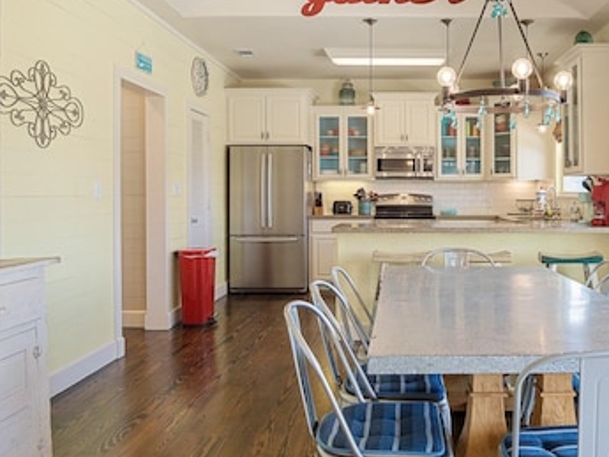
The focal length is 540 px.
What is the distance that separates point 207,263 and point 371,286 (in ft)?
5.35

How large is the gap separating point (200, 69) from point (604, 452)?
17.7ft

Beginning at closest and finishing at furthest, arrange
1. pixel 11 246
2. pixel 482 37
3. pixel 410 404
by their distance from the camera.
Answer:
1. pixel 410 404
2. pixel 11 246
3. pixel 482 37

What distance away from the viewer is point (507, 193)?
6627mm

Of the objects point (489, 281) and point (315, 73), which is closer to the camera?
point (489, 281)

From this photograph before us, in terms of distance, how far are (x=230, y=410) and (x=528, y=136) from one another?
4721 millimetres

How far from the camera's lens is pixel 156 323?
205 inches

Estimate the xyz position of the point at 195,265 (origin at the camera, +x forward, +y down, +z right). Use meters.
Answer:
(5.15, 0.32, -0.93)

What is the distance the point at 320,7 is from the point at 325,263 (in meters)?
3.12

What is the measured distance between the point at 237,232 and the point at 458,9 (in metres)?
3.63

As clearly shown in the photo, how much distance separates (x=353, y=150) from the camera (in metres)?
6.79

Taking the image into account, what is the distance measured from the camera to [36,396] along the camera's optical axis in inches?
98.4

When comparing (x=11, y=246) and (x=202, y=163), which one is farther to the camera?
(x=202, y=163)

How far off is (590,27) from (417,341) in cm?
415

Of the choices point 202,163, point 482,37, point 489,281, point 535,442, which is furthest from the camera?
point 202,163

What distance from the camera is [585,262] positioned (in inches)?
145

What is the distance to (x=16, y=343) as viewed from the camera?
2381mm

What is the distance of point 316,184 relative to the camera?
7.16m

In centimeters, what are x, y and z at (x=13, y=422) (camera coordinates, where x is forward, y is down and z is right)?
(238, 74, -108)

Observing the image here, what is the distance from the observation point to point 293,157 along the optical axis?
21.2 ft

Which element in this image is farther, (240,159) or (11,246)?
(240,159)

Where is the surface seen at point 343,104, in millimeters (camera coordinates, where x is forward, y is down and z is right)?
(6773, -1564, 510)

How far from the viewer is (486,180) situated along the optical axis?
21.5 feet
